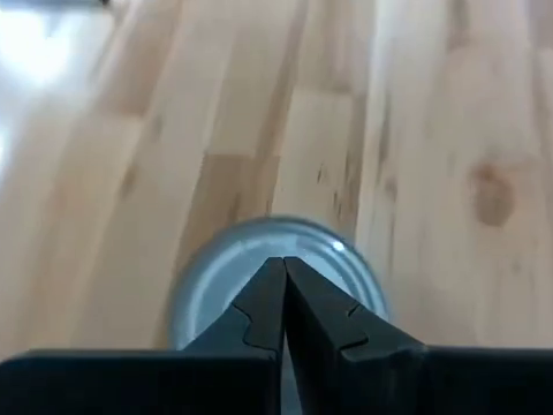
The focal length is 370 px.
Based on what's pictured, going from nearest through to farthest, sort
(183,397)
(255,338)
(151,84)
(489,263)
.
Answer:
(183,397) → (255,338) → (489,263) → (151,84)

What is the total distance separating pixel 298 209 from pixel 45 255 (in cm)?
13.8

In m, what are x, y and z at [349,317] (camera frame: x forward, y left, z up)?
(0.069, -0.013, -0.020)

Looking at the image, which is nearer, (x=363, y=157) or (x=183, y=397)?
(x=183, y=397)

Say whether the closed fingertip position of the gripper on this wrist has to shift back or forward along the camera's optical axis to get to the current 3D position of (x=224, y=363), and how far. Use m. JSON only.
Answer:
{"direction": "back", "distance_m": 0.076}

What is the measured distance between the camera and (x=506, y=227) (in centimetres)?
18.6

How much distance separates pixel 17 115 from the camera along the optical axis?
0.761 ft

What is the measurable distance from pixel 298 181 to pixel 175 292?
0.281 feet

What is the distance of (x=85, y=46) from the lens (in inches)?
9.98

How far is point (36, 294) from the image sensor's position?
0.603 ft

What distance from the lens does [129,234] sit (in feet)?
0.638

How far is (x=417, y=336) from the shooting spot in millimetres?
168

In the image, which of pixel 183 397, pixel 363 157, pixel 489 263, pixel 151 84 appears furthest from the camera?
pixel 151 84

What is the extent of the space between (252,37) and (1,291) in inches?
8.33

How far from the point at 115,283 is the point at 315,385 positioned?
14.3cm

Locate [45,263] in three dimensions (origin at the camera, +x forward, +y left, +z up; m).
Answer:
(0.190, 0.124, -0.030)

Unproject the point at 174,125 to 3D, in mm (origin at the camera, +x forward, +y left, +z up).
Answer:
(222, 62, 50)

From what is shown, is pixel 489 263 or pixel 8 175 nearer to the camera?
pixel 489 263

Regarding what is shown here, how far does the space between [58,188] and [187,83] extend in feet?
0.331

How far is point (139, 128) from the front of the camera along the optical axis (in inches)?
8.74

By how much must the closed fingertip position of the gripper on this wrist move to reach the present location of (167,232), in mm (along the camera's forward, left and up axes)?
(84, 61, 7)

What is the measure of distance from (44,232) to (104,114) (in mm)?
81

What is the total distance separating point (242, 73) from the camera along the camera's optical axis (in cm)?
23.5

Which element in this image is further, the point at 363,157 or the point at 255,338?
the point at 363,157

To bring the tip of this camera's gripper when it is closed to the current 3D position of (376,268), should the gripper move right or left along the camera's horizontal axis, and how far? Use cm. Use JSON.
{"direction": "right", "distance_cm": 4.4}

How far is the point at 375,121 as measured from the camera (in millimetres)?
214

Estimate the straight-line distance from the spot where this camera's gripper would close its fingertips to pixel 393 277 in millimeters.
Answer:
87
